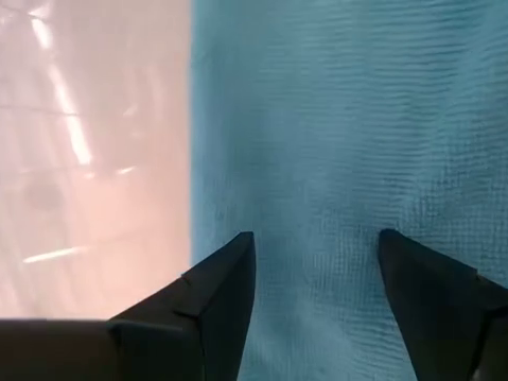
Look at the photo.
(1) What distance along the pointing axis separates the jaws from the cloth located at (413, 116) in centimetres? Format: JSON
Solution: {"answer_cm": 0.9}
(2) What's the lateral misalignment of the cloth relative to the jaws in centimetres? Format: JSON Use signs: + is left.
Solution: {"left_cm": -2.8}
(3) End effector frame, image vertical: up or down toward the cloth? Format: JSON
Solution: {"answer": "up"}
